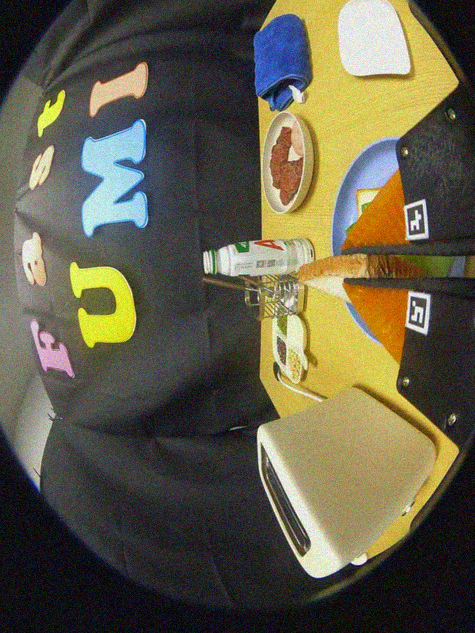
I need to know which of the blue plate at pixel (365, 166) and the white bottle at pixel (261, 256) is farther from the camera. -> white bottle
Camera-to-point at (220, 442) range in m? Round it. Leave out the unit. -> 0.93
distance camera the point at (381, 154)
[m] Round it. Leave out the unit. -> 0.15
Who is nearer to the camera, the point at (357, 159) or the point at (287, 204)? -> point at (357, 159)
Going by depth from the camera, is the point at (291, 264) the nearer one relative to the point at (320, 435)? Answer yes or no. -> No.
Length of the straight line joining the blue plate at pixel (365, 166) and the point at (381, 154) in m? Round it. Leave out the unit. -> 0.03
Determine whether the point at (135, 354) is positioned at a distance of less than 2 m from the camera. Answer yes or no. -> Yes.
